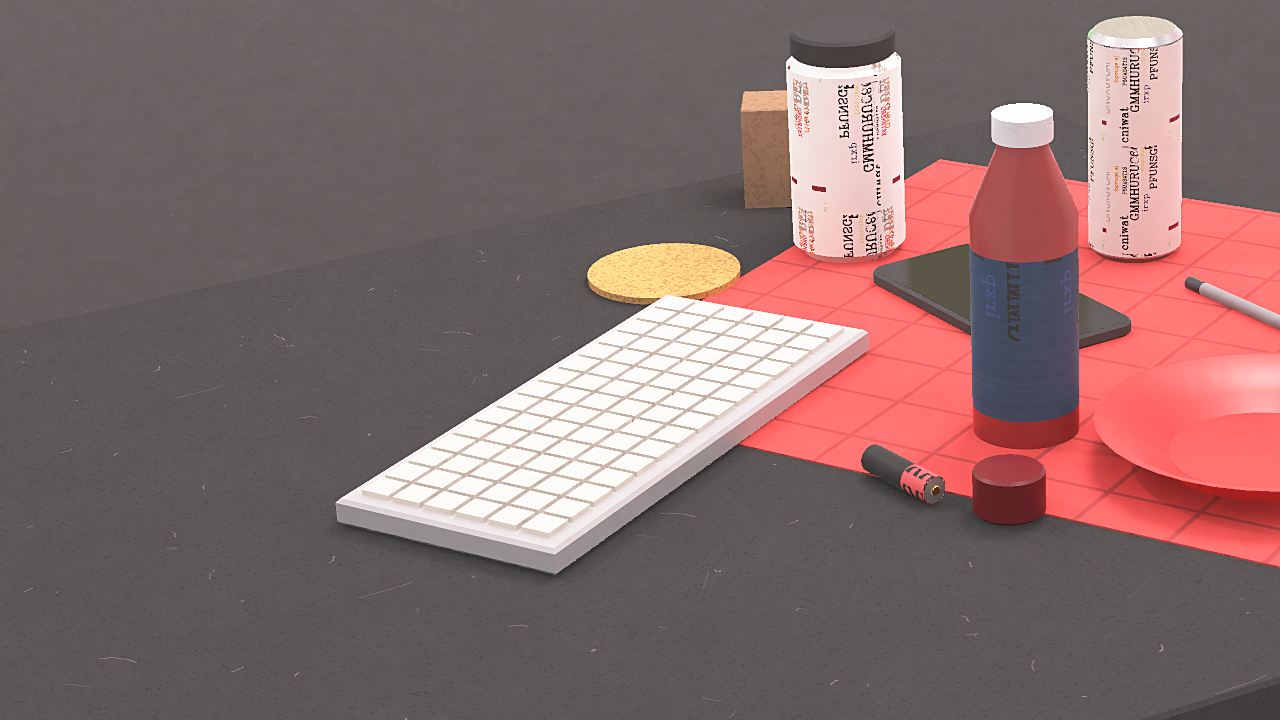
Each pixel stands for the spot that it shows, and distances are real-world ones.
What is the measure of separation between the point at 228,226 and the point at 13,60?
1.082m

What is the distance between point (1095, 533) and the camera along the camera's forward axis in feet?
4.740

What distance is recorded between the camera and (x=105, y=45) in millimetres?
5563

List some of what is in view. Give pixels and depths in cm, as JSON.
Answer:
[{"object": "jar", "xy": [846, 138], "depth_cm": 175.6}, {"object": "bottle", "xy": [1024, 288], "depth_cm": 150.2}]

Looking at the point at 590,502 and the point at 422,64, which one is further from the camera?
the point at 422,64

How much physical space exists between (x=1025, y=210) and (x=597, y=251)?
16.02 inches

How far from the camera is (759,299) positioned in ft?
5.730

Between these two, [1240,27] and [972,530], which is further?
[1240,27]

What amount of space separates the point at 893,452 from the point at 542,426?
0.597 ft

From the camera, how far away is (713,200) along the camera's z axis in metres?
1.909

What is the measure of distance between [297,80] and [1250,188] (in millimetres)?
1698

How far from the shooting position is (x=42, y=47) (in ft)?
18.291

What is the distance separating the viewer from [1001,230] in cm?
149.4

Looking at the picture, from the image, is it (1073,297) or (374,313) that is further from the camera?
(374,313)

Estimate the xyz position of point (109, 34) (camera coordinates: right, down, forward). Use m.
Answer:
(-0.973, -0.597, 5.629)

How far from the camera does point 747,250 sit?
1.824 m

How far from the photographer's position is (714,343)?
5.395 feet

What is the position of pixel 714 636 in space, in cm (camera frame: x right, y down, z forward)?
(3.3, 12.4, 137.2)
